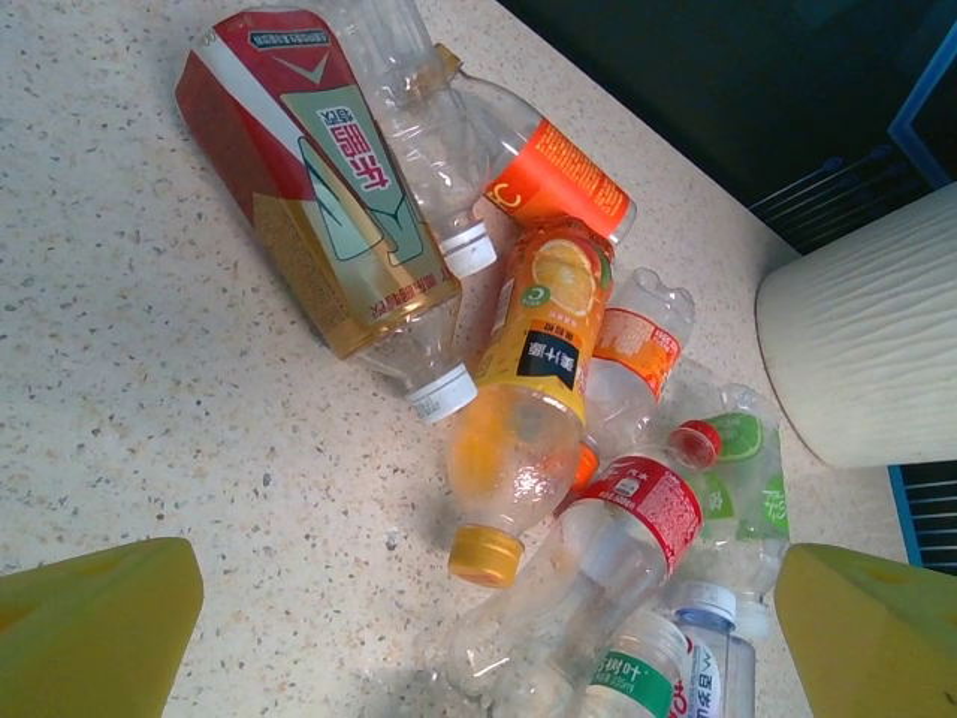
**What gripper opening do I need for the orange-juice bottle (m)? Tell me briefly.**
To fit around the orange-juice bottle, the fingers should spread 0.05 metres.

